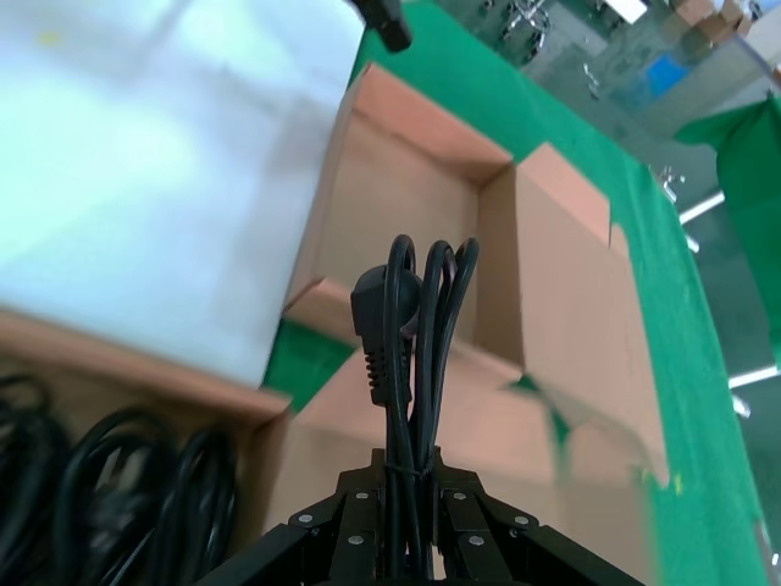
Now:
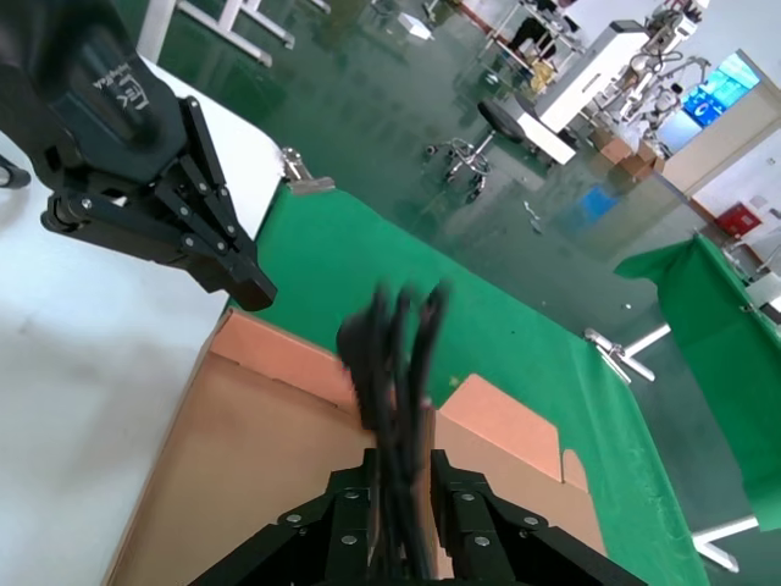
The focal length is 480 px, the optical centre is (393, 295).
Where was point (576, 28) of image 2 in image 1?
out of view
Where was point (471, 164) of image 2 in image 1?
[531, 18]
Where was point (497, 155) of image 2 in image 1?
[558, 14]
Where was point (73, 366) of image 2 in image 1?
[259, 101]
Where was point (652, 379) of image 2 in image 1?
[696, 251]
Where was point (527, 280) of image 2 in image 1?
hidden
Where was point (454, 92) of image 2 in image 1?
out of view
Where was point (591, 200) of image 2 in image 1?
[657, 72]
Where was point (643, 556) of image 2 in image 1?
[667, 314]
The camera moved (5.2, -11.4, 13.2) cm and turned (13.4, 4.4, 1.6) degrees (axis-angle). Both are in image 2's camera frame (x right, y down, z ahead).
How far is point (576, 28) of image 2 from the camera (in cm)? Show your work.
In image 1: out of view, so can't triangulate
Depth ≈ 547.1 cm
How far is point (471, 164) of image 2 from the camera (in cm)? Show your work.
In image 1: (531, 18)
Lens distortion: small
Corrected for the turn = (531, 18) rotated by (-13.4, -4.4, -1.6) degrees = (475, 153)
Parallax in y = 153 - 164 = -11 px
Pixels from centre = 153 - 295 = -142 px
Depth = (focal length * move down - pixels from centre * move ahead) / parallax = (480 * (-11.4) - (-142) * 13.2) / (-11) = (-5472 - (-1874.4)) / (-11) = -3597.6 / (-11) = 327.1 cm
